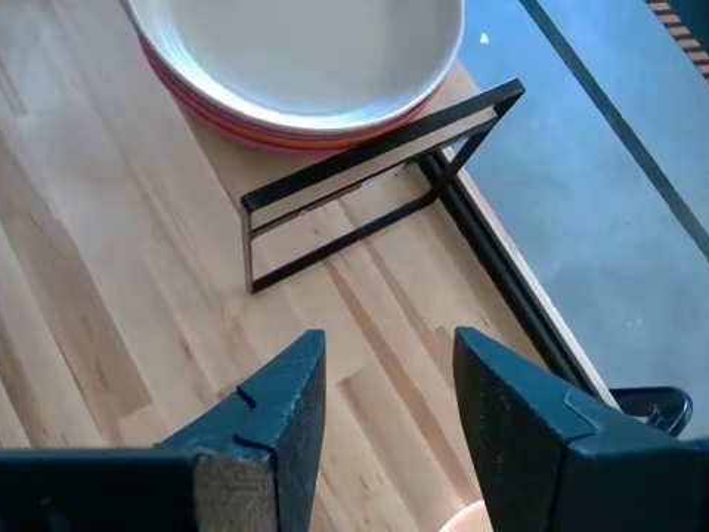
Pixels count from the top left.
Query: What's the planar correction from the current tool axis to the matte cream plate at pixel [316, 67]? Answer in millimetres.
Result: left by 30; up by 67
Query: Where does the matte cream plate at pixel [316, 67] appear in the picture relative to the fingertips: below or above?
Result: above
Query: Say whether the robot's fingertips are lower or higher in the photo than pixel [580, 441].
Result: higher
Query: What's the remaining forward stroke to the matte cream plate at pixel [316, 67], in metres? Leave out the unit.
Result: 0.219
